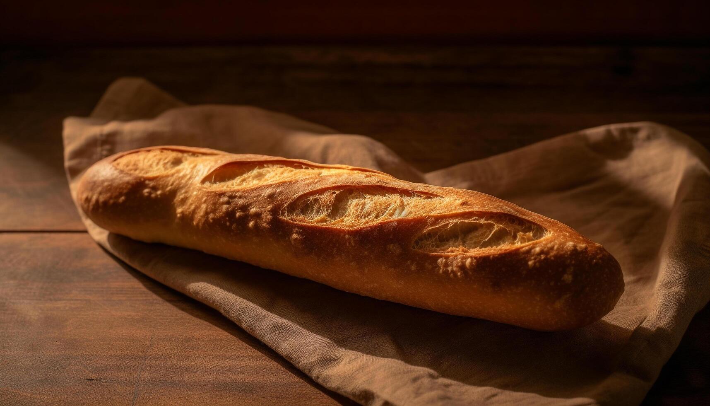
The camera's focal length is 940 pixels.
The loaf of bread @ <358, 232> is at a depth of 64.4 centimetres.
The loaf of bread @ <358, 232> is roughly 8.4 centimetres across.
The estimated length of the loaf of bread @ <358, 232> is 38.0 centimetres.
